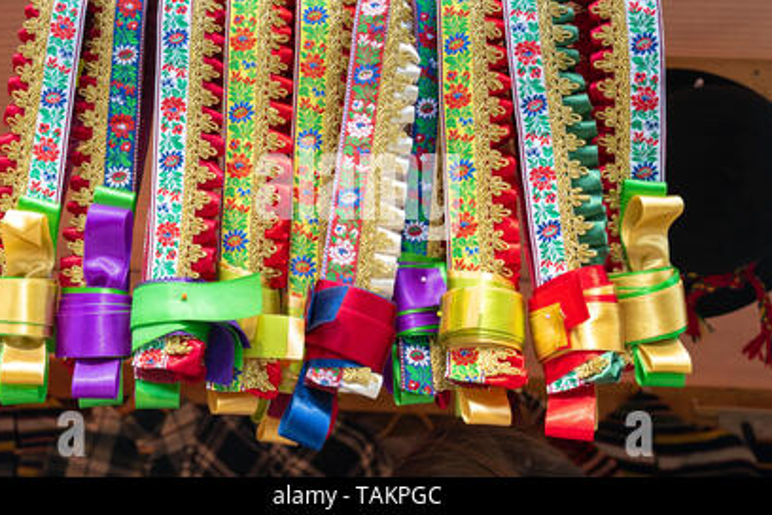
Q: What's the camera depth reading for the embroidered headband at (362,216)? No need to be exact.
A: The camera sees the embroidered headband at (362,216) at a depth of 86 centimetres.
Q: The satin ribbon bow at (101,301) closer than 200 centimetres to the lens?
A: Yes.
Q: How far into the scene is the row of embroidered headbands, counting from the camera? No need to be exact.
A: From where the picture was taken, the row of embroidered headbands is about 86 centimetres away.
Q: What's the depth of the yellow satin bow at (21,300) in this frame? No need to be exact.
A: The z-distance from the camera to the yellow satin bow at (21,300) is 84 centimetres.
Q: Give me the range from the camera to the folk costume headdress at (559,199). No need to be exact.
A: The z-distance from the camera to the folk costume headdress at (559,199) is 86 centimetres.
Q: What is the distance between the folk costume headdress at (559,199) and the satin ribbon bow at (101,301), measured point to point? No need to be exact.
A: The folk costume headdress at (559,199) and the satin ribbon bow at (101,301) are 29 centimetres apart.
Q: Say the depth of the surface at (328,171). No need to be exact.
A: The surface at (328,171) lies at roughly 88 centimetres from the camera.
